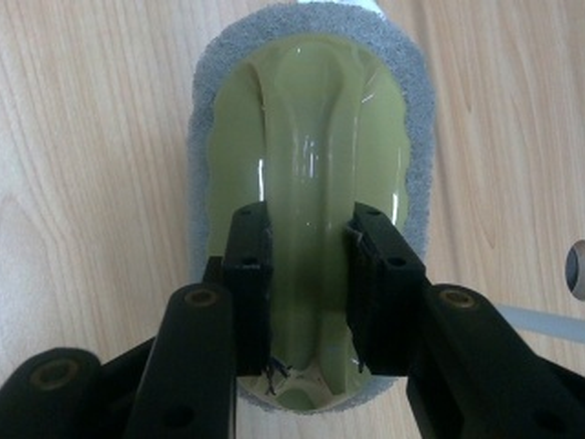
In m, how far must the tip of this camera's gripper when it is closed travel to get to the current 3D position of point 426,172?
0.050

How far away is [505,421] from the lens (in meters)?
0.049

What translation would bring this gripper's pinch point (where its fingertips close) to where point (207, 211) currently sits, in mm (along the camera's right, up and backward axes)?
(-26, 9, -2)

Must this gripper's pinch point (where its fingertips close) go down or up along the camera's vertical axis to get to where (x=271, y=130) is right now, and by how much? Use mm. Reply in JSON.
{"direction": "up", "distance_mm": 27}

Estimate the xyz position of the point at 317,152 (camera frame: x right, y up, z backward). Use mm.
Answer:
(6, 16, -94)

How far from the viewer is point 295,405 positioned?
9.7 cm

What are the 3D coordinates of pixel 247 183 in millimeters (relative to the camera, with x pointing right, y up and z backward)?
(-12, 9, -102)

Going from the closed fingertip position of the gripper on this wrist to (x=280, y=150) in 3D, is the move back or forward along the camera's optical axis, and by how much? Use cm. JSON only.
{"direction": "back", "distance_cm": 1.9}

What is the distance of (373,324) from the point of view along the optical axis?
0.263ft

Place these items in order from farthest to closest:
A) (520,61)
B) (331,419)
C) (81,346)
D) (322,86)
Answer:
1. (520,61)
2. (331,419)
3. (81,346)
4. (322,86)

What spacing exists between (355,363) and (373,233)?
0.033m

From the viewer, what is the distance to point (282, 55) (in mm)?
94

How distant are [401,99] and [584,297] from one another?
33.3cm

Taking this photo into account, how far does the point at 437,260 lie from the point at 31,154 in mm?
241

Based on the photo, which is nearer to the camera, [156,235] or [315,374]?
[315,374]

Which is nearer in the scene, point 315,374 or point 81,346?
point 315,374

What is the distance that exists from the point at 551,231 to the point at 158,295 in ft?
1.000

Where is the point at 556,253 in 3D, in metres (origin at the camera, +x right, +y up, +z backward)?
(0.210, -0.027, -0.330)

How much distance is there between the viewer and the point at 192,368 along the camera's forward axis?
0.055 meters

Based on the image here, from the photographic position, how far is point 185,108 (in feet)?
0.635

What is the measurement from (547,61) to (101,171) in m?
0.345

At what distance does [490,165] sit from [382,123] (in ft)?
0.734

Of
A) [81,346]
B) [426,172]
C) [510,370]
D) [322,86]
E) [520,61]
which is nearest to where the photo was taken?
[510,370]

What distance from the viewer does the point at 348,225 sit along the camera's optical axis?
9.5 centimetres

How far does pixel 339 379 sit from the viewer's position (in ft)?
0.312

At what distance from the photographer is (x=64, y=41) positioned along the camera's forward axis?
0.553 ft

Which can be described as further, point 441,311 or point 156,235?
point 156,235
